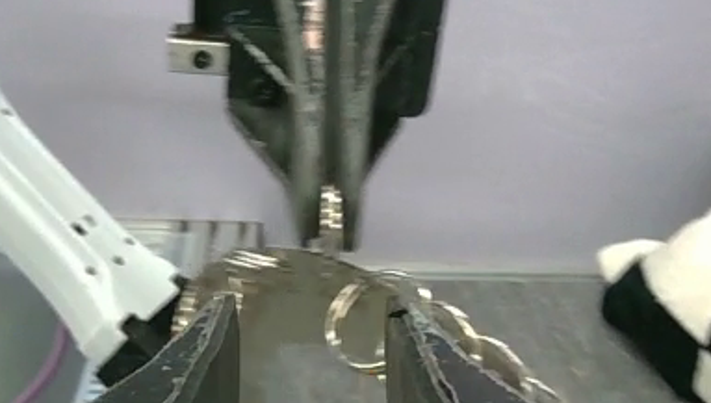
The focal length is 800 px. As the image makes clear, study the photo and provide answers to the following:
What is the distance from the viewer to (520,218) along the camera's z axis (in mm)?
829

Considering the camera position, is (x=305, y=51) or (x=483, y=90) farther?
(x=483, y=90)

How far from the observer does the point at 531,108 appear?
76.5 cm

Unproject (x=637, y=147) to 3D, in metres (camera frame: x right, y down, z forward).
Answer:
(0.273, -0.052, 0.792)

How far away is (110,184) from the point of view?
79.0 cm

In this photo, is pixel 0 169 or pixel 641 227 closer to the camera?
pixel 0 169

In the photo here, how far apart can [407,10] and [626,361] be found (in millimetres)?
537

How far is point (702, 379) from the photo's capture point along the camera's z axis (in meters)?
0.598

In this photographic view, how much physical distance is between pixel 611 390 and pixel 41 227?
0.453 meters

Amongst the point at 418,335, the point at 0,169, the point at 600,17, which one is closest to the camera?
the point at 418,335

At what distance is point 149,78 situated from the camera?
73.2 centimetres

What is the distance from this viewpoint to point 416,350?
0.114m

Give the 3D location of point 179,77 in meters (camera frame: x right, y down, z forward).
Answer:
(-0.162, -0.113, 0.731)

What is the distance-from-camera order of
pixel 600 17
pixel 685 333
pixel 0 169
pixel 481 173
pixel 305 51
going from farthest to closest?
pixel 481 173, pixel 600 17, pixel 685 333, pixel 0 169, pixel 305 51

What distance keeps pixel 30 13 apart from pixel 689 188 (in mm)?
649

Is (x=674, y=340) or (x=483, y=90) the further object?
(x=483, y=90)

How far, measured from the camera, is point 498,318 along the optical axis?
714 millimetres

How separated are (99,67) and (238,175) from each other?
16.6cm

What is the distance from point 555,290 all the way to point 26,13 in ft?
1.764

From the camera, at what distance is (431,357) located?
0.365 ft

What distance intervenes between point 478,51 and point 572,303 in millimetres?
245

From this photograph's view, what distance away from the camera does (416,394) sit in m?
0.105

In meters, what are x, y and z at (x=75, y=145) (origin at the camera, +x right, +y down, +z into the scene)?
(-0.271, -0.053, 0.764)
